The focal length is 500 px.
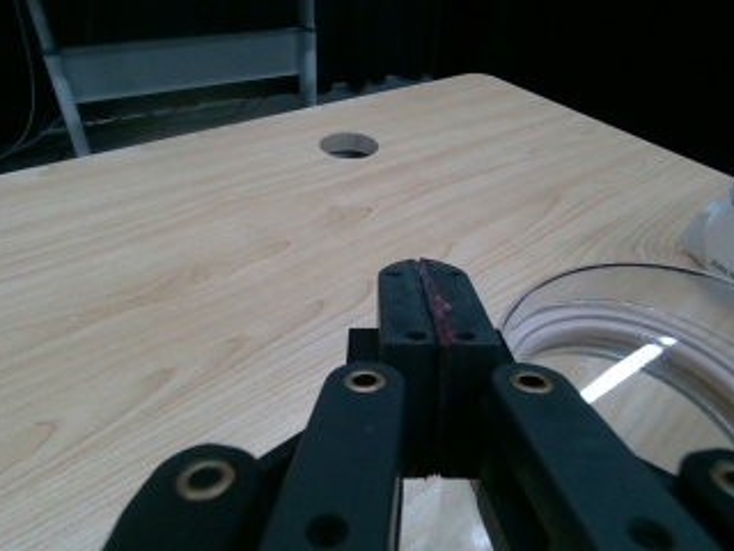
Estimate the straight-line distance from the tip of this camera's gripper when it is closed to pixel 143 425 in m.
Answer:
0.153

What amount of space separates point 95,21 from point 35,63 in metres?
0.228

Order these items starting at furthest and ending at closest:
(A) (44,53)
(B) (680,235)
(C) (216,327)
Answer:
(A) (44,53) → (B) (680,235) → (C) (216,327)

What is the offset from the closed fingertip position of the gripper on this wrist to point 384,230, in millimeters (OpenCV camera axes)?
(1, -37, 215)

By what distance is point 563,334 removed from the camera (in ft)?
0.460

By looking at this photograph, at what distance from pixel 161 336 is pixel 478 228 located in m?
0.209

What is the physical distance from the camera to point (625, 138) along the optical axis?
468mm

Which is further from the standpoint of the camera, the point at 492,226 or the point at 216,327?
the point at 492,226

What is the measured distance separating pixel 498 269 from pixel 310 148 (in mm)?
196

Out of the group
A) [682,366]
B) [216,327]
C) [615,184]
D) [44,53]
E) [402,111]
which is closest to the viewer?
[682,366]

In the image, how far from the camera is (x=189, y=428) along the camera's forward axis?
21.0cm

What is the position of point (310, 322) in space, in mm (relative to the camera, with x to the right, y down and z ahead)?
(-29, 25, 262)

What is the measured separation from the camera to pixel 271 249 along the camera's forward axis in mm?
307

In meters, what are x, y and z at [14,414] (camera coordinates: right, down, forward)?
(-0.149, 0.059, 0.210)

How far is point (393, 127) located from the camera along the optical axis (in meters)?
0.454

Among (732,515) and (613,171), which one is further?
(613,171)

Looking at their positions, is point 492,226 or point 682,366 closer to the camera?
point 682,366

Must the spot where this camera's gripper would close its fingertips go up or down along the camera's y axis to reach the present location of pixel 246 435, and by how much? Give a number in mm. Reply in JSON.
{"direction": "down", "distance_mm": 60}

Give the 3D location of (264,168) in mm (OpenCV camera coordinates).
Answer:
(-78, -82, 382)

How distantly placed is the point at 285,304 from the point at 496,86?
0.411 metres

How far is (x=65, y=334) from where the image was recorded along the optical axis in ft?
0.805

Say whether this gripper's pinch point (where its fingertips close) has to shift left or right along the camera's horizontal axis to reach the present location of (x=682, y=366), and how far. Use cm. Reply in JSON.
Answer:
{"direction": "right", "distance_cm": 7.2}

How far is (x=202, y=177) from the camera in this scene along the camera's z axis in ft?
1.201

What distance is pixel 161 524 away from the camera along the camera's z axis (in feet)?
0.163

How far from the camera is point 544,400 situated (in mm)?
68

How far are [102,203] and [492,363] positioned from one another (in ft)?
1.072

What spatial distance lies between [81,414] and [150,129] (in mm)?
1653
